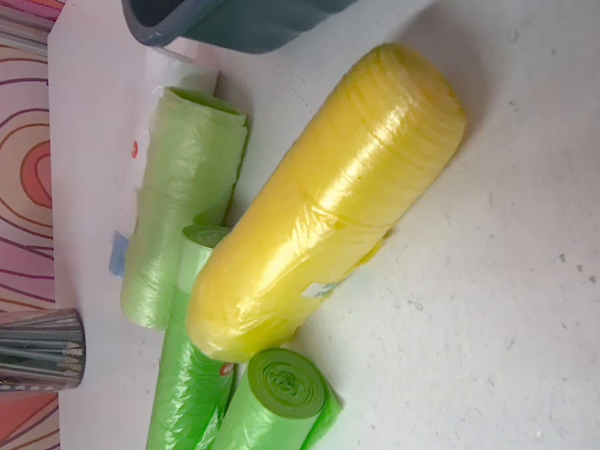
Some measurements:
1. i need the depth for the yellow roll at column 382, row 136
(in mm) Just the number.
163
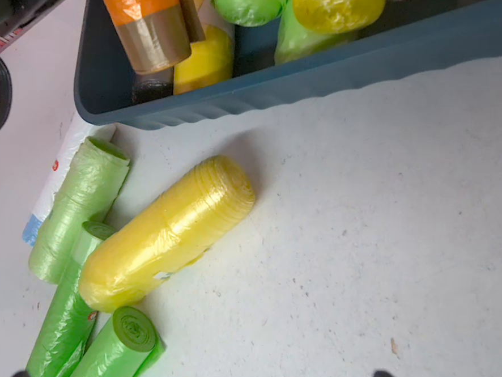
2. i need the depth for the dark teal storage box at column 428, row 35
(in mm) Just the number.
158
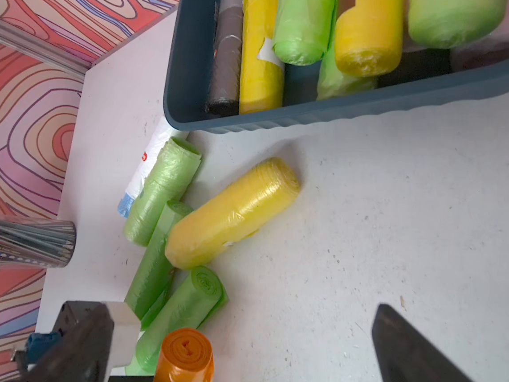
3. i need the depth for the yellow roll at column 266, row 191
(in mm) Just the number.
279
